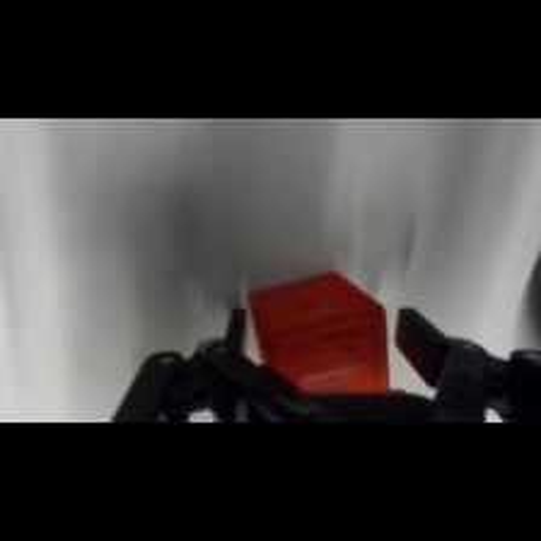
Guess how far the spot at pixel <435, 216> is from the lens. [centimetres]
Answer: 17.0
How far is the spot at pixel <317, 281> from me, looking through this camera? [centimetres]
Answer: 16.4
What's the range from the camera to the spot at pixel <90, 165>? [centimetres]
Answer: 13.5
